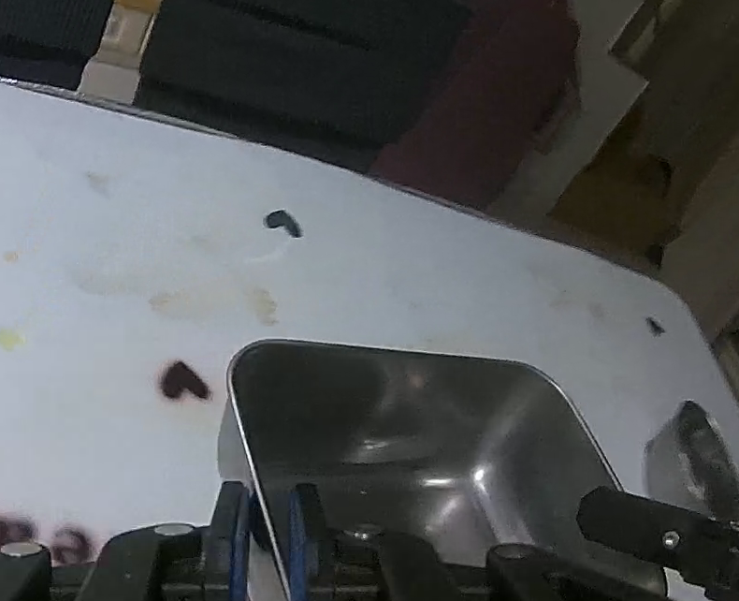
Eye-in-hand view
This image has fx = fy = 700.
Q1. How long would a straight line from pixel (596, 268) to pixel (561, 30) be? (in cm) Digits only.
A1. 151

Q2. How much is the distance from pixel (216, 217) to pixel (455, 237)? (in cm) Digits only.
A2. 23

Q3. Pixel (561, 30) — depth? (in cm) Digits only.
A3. 196

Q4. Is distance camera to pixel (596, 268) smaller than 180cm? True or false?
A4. true

